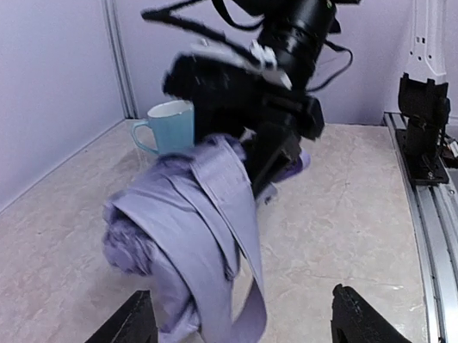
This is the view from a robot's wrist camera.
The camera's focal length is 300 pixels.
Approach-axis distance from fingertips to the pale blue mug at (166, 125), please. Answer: 0.402 meters
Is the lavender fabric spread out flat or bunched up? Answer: Bunched up
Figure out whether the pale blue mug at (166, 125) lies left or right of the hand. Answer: Left
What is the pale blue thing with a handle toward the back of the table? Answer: It is a mug.
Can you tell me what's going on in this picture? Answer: A black robotic arm is at a bunched-up lavender cloth above a pale tabletop, with a light blue mug behind it and more black equipment at the right.
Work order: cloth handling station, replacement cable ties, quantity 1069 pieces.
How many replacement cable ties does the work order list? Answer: The work order lists 1069 pieces.
